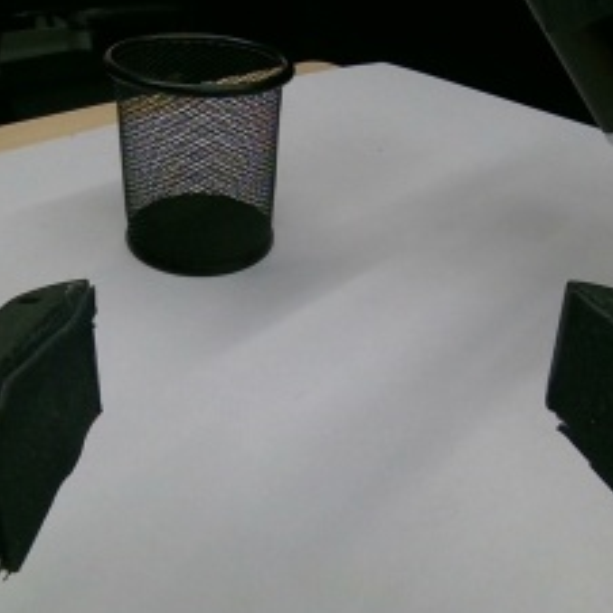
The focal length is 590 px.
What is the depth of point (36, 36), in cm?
149.3
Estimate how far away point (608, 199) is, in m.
0.431
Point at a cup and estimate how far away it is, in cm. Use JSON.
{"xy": [196, 153], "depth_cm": 26.9}
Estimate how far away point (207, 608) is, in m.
0.175
